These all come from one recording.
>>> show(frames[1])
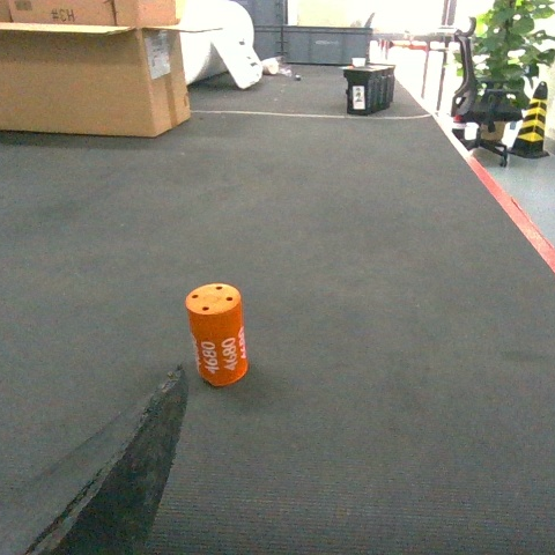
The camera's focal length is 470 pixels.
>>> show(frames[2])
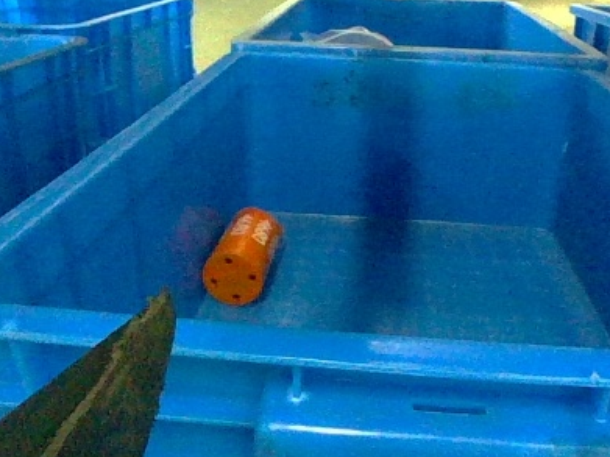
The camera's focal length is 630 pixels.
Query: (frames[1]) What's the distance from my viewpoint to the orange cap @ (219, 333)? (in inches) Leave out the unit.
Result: 15.0
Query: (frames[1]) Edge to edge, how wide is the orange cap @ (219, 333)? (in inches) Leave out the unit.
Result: 1.6
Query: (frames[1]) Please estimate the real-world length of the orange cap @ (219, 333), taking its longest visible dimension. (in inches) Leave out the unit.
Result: 3.6
